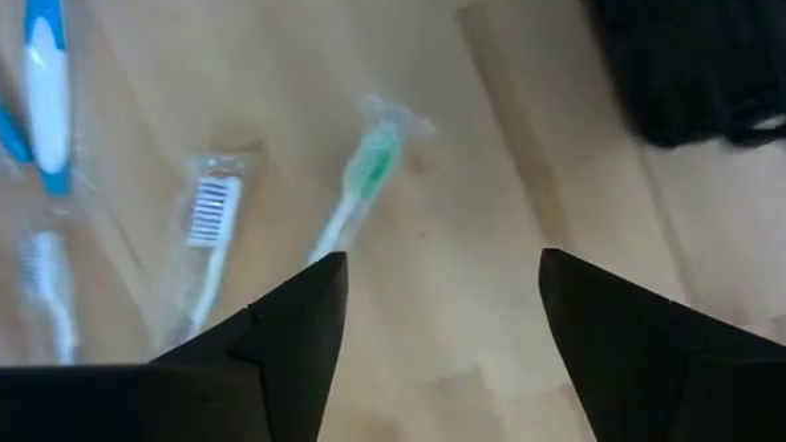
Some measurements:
Compute the x-y correction (end-effector frame, no approach) needed to point the gripper at the toothbrush located at (x=47, y=63). Report lengths in centimeters. Leave out the unit. Use signs: + is right and up.
Answer:
-15.8, +4.6
